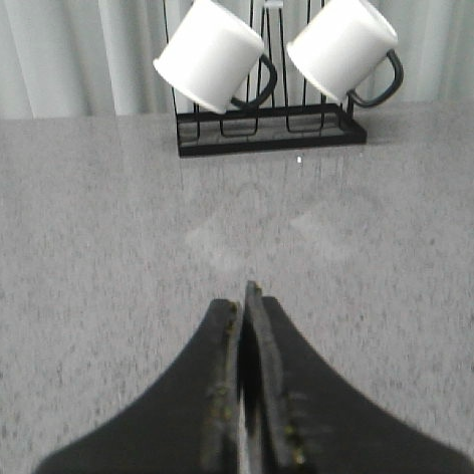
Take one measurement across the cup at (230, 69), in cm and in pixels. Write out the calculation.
Actual size ≈ 12.5 cm
Endpoints: (175, 32), (269, 95)
Apparent size = √((269 − 175)² + (95 − 32)²) = 113 px
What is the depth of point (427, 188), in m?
0.483
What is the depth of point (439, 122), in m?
0.653
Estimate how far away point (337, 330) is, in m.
0.311
